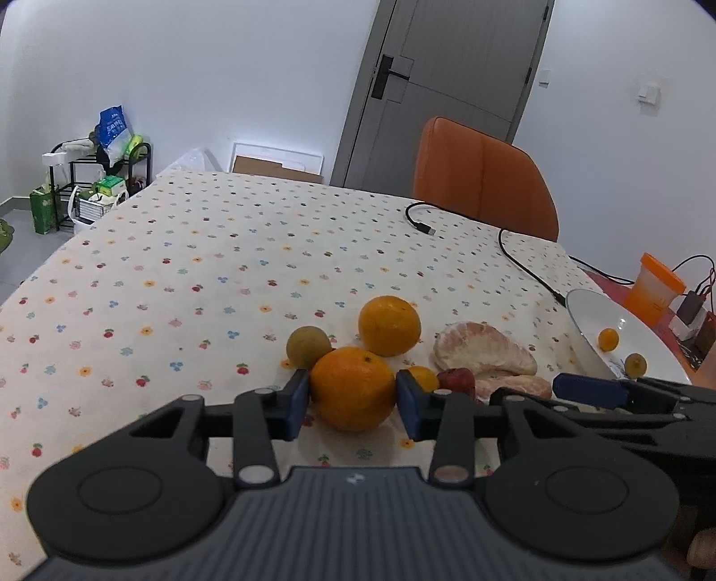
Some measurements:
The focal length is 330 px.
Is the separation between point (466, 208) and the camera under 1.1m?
yep
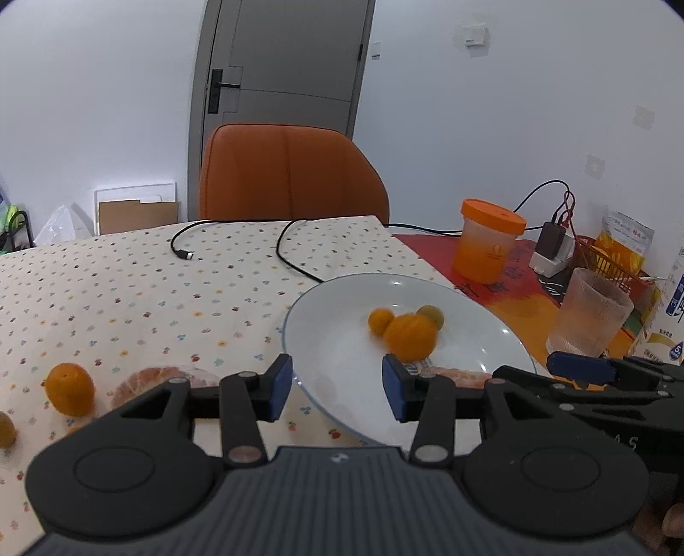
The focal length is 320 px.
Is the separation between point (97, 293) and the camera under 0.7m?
yep
